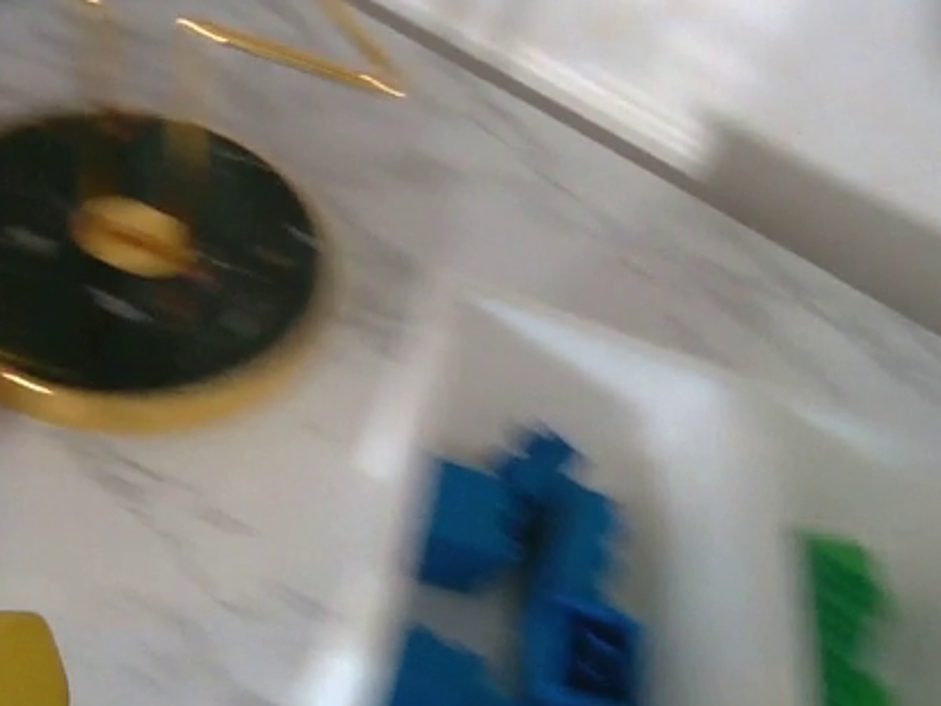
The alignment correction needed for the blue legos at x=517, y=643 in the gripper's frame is 0.002 m to the right and 0.154 m down.
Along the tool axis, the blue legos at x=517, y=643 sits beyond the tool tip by 0.155 m.
